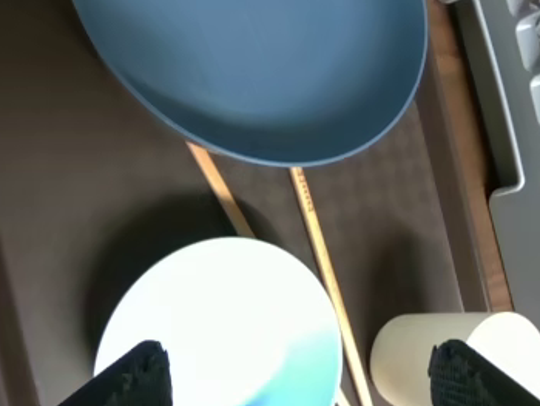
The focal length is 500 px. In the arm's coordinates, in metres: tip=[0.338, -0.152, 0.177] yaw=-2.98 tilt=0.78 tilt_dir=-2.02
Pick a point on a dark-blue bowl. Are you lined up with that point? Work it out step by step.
Dark-blue bowl: at (252, 8)
Going straight down, the gripper lands at: (135, 309)
Error right in the image: about 0.066 m
Error up in the image: about 0.174 m
Image right, in the arm's axes = (cos(yaw), sin(yaw)) = (cos(-2.98), sin(-2.98)) = (-0.987, -0.161)
Image up, in the arm's axes = (-sin(yaw), cos(yaw)) = (0.161, -0.987)
Move = error right * image right + error up * image up = 0.066 * (-0.987, -0.161) + 0.174 * (0.161, -0.987) = (-0.037, -0.182) m
Target = tip + move = (0.338, -0.152) + (-0.037, -0.182) = (0.301, -0.334) m
Distance to move = sqrt((-0.037)^2 + (-0.182)^2) = 0.186 m
Lined up (within 0.02 m)? 0.186 >= 0.02, so no
